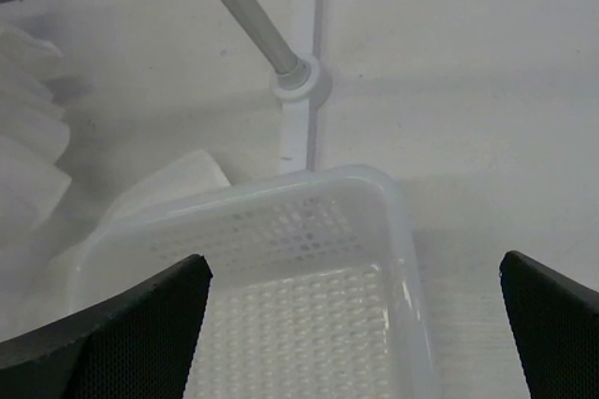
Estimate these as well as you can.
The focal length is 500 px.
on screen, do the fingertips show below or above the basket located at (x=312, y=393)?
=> The fingertips appear above the basket located at (x=312, y=393) in the image.
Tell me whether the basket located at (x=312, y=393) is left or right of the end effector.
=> Left, I think.
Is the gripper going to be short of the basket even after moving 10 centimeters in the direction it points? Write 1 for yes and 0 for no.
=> 0
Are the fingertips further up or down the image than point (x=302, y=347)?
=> In the image, the fingertips appear further up.
